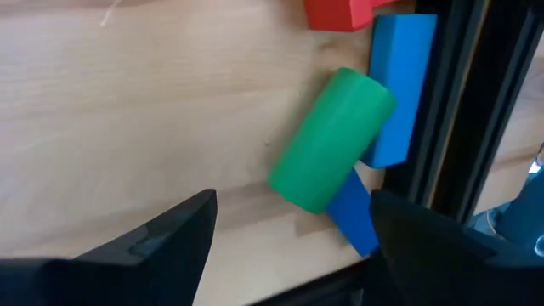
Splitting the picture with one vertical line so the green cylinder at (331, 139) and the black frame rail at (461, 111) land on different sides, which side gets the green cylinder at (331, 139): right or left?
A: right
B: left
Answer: B
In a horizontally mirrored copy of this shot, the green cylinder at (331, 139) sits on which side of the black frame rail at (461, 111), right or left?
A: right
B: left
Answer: A
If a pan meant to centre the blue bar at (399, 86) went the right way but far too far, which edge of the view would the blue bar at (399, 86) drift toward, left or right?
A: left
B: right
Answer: A
